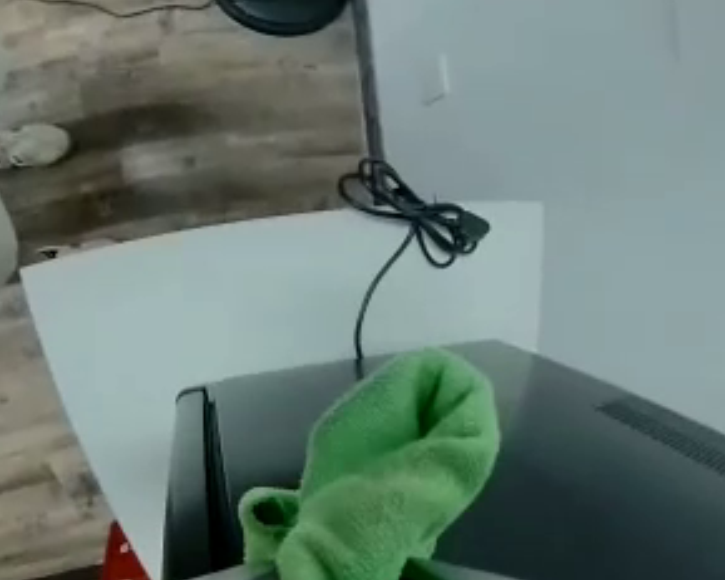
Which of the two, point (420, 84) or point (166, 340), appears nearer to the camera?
point (166, 340)

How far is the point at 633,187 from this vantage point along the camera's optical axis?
48.0cm

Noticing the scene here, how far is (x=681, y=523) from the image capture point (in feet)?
0.448

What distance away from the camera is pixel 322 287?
404 mm

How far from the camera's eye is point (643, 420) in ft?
0.808

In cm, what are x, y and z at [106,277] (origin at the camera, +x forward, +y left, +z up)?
(31.5, 23.5, 2.1)

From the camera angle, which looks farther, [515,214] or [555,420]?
[515,214]

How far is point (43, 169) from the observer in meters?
0.862

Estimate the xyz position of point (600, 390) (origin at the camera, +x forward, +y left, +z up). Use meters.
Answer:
(0.309, -0.221, -0.083)

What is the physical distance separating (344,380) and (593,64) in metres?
0.587

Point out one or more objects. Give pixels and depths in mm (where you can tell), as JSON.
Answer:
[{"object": "green cloth", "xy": [382, 490], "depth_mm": 91}, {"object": "fridge", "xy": [693, 500]}]

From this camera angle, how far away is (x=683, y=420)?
0.244 metres

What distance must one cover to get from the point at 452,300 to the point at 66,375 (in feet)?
1.450

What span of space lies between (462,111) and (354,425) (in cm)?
84.5

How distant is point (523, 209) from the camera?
1.683ft

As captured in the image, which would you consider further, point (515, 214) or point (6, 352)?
point (6, 352)

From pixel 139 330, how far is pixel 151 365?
0.123 feet

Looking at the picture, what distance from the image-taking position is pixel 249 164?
110.0cm
